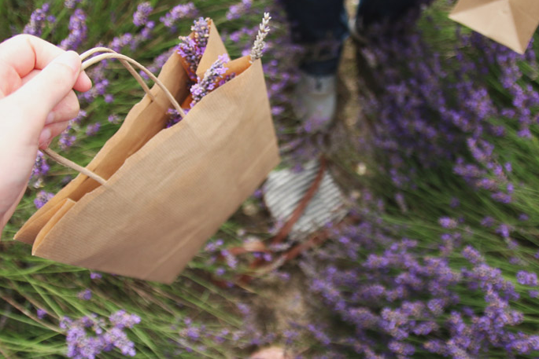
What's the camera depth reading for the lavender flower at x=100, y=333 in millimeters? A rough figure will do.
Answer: around 614 millimeters
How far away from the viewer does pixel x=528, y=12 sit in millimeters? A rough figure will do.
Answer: around 609 millimeters
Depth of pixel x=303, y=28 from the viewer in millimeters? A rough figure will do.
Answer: around 920 millimeters
